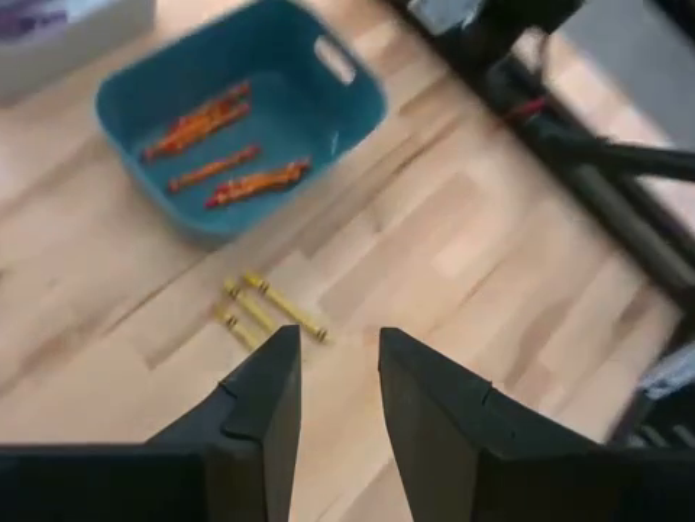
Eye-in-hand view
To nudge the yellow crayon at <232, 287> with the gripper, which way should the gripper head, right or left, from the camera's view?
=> Left.
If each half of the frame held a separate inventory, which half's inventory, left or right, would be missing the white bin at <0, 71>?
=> Right.
